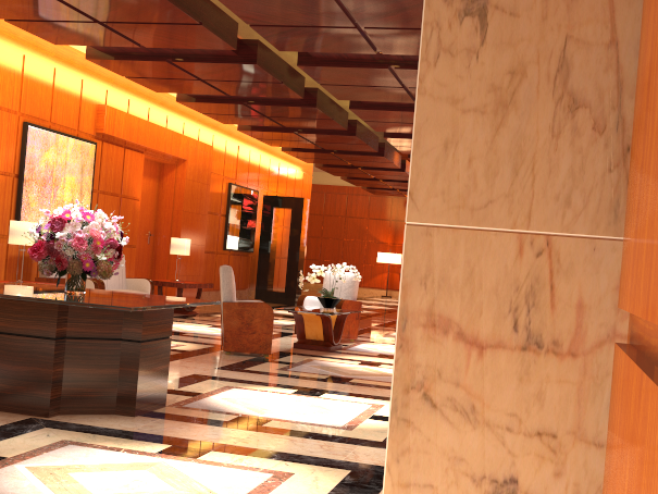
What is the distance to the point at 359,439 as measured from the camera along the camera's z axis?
6.16m

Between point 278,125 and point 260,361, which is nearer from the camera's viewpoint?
point 260,361

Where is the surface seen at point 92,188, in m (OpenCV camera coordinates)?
(-3.55, -0.87, 14.39)

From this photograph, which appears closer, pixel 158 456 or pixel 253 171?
pixel 158 456

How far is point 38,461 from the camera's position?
4.75 metres

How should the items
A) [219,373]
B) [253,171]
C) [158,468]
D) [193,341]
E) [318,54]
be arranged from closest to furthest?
[158,468] → [219,373] → [318,54] → [193,341] → [253,171]

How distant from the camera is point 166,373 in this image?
6.69m

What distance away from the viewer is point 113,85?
14976mm

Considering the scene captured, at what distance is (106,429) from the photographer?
18.8 ft

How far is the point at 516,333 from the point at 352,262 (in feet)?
106

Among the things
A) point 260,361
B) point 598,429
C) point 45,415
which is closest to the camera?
point 598,429

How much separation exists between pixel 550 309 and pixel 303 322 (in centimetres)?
1044

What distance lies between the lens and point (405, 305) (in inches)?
59.2

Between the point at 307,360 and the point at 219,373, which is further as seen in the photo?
the point at 307,360

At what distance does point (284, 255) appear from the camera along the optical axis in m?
25.3

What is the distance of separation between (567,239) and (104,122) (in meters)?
13.6

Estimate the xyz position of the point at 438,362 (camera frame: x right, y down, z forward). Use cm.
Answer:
(17, 18, 149)

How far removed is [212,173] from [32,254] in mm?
13261

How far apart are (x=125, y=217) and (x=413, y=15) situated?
8.54m

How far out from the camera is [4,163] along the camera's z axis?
12.1 metres

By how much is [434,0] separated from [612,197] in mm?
407

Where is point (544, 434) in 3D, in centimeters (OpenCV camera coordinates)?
(32, 28, 145)

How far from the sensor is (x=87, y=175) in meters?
14.2
